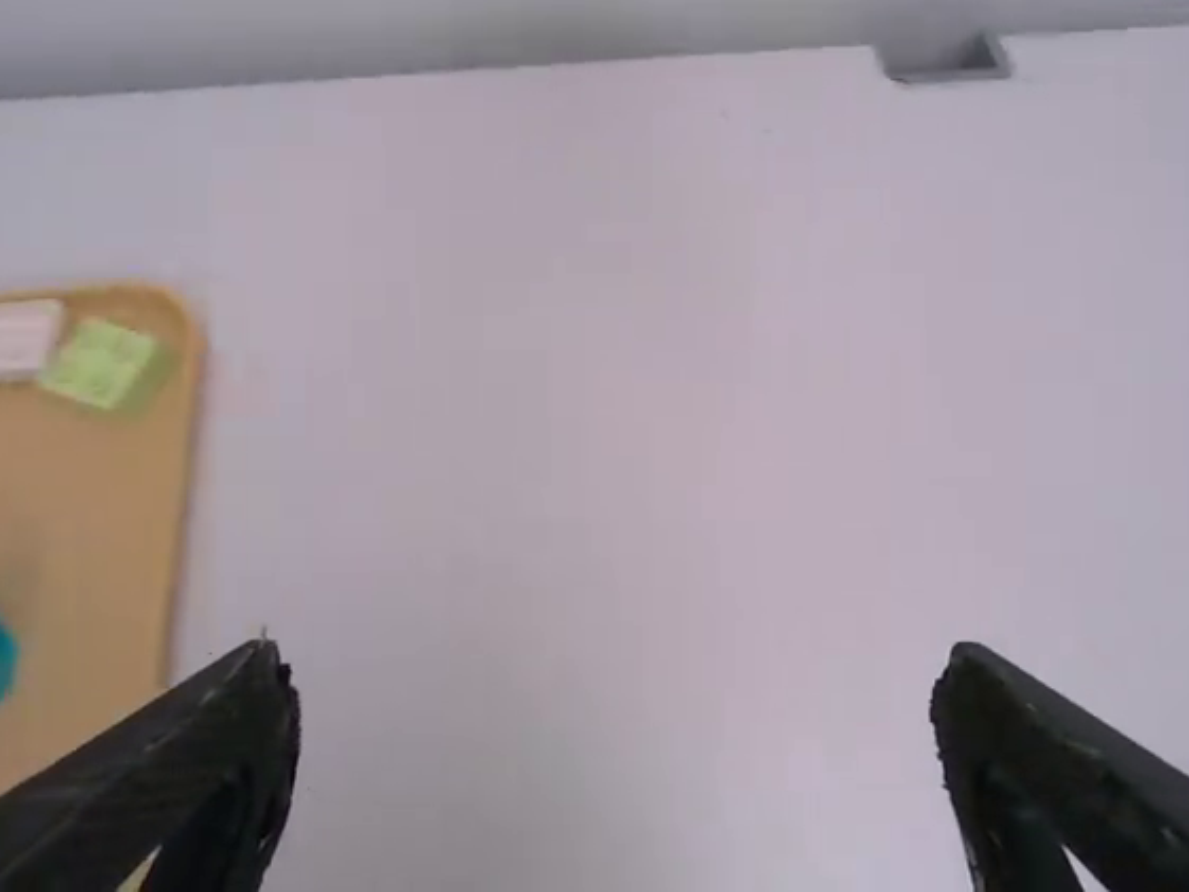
Input: Which image direction, right or left, takes a centred tool away from the green block at pixel (x=107, y=367)?
Output: right
Input: Which side of centre would the green block at pixel (x=107, y=367) appear on in a copy of this photo wrongly mirrored left-to-right once, right or left?
Output: right
Input: If the camera swivels sideways, in which direction, right or left, does the tan tray at pixel (x=45, y=501) get centred before it is lost?
Output: left
